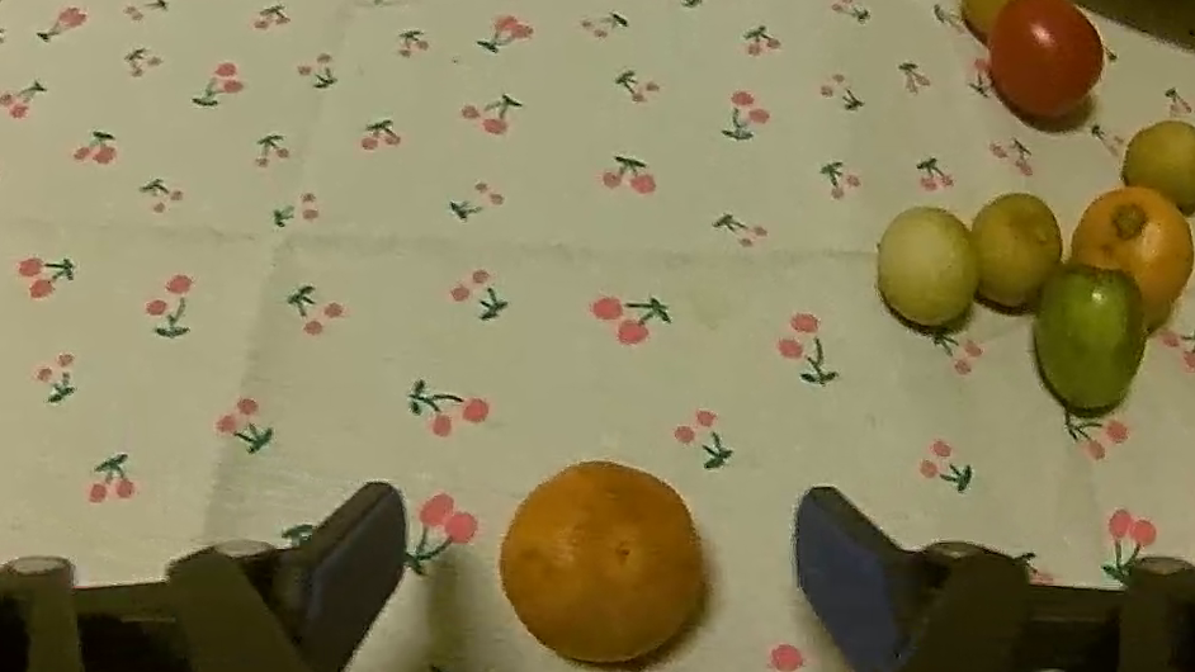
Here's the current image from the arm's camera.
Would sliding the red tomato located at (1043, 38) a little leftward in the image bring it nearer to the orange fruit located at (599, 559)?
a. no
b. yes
b.
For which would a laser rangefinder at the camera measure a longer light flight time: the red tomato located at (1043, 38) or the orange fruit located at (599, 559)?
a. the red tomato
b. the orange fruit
a.
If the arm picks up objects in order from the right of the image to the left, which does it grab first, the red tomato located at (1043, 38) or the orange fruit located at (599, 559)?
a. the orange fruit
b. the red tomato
b.
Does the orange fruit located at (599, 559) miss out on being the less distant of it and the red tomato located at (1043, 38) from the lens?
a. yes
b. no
b.
